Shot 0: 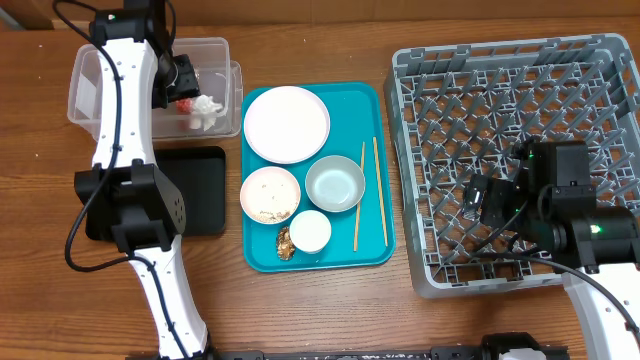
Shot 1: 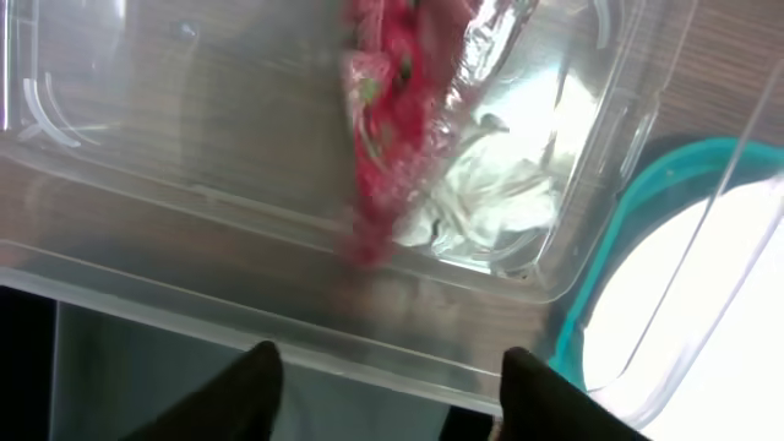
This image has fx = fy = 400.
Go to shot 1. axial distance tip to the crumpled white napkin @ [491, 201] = 3.3 inches.
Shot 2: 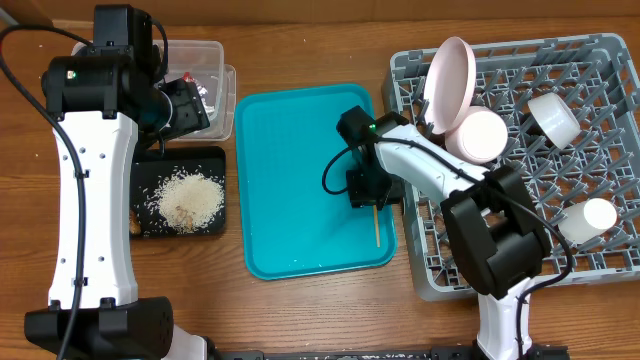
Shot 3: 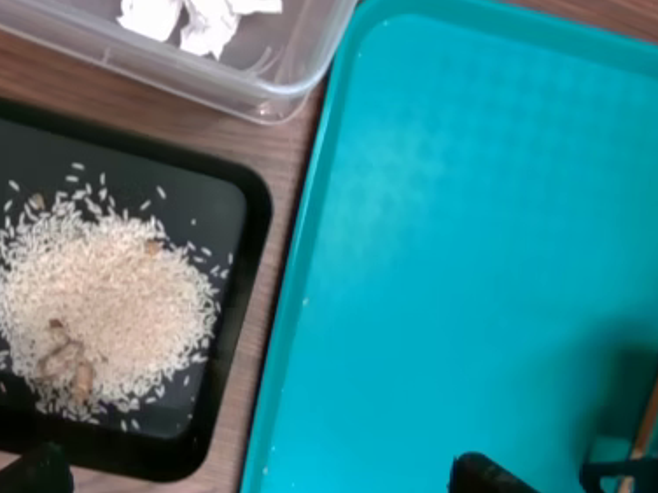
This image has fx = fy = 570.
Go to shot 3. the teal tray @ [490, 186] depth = 14.4 inches.
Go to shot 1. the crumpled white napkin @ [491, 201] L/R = Right.
